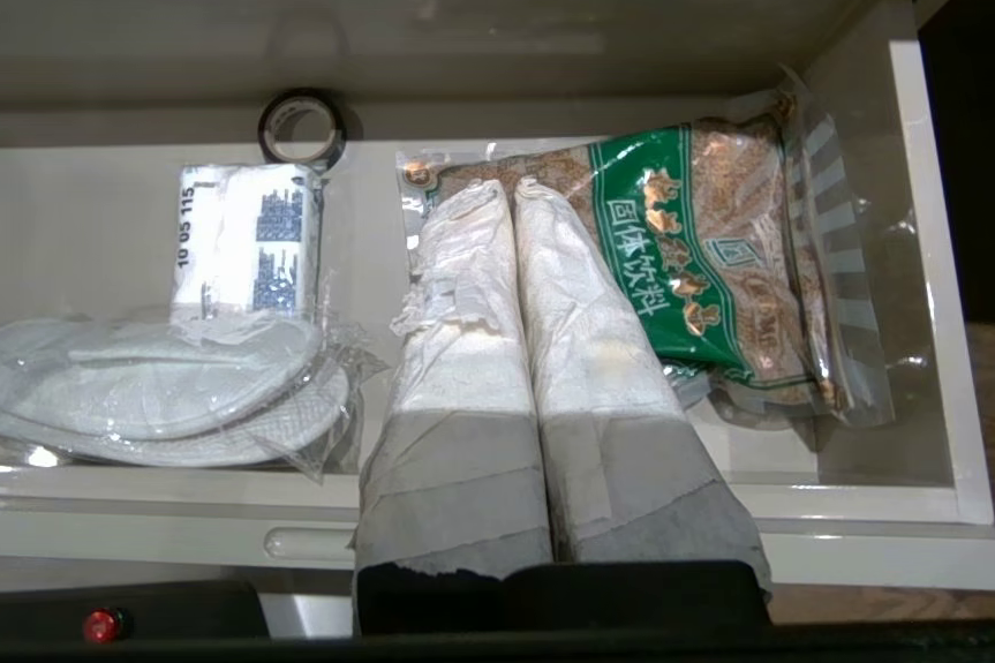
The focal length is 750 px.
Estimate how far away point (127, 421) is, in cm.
38.5
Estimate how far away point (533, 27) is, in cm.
42.5
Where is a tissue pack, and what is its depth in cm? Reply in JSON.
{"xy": [247, 235], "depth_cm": 47.9}
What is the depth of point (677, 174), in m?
0.467
